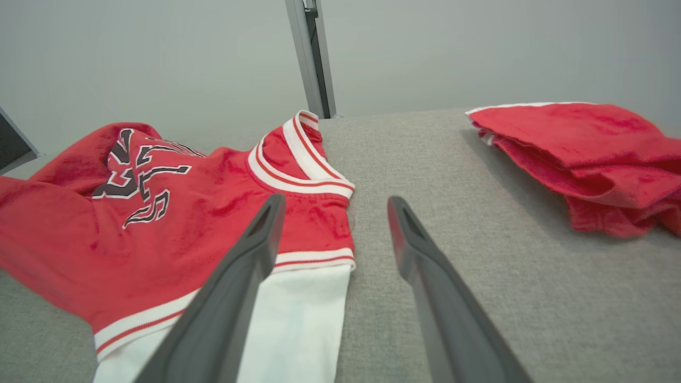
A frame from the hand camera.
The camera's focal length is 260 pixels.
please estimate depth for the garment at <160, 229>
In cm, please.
The depth is 19.7 cm.
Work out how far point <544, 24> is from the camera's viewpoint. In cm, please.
Around 52.5 cm.
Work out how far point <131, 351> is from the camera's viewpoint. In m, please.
It's 0.143 m away.
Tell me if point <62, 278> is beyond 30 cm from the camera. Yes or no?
No
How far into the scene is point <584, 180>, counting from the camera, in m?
Approximately 0.152 m.
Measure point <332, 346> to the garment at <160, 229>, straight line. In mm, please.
156 mm
